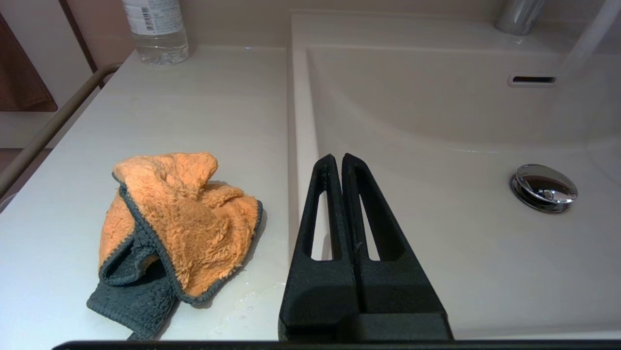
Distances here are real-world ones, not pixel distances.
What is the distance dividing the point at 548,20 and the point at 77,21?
675 millimetres

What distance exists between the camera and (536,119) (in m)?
0.367

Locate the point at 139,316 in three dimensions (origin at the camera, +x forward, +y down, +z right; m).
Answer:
(0.170, 0.074, -0.093)

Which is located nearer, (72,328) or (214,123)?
(72,328)

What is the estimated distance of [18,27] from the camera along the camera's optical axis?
1.587ft

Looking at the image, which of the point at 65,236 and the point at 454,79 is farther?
the point at 454,79

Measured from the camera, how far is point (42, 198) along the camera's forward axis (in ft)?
0.817

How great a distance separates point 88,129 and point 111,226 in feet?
0.628

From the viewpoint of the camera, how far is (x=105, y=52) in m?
0.514

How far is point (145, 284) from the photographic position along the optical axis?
7.19 inches

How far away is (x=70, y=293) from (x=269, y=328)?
126mm

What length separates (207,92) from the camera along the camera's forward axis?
38.8cm

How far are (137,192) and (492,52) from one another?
1.169ft

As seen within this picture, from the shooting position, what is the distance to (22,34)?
0.491m

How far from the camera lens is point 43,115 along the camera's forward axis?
58.2cm

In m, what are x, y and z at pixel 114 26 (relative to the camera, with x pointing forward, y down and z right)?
(0.481, -0.235, -0.304)

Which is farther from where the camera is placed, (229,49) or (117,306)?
(229,49)

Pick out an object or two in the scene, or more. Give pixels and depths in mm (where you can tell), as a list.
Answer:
- orange towel [179, 219]: 175 mm
- sink basin [436, 121]
- counter [204, 97]: 380 mm
